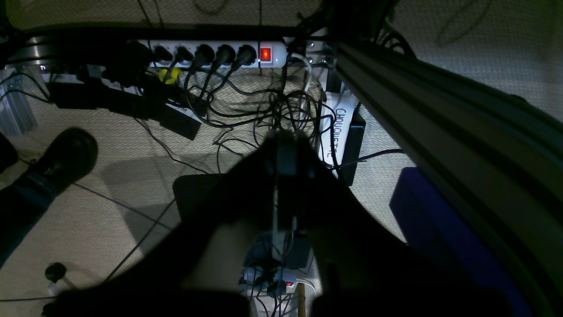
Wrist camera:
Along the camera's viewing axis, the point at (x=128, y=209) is 0.777 m out.
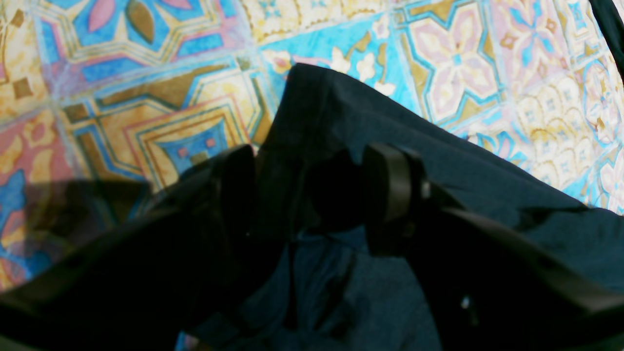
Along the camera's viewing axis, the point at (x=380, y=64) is 0.163 m out.
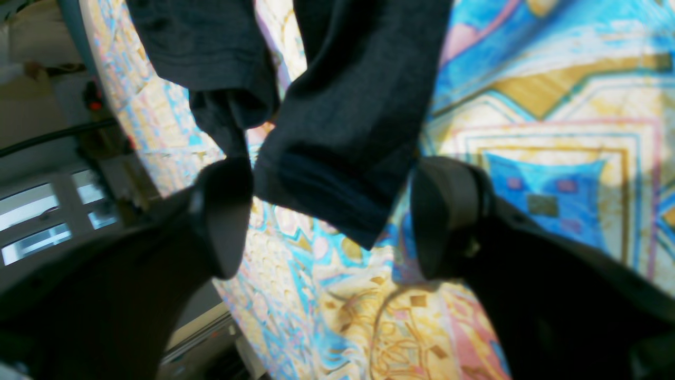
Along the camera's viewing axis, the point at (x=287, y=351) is 0.323 m out.
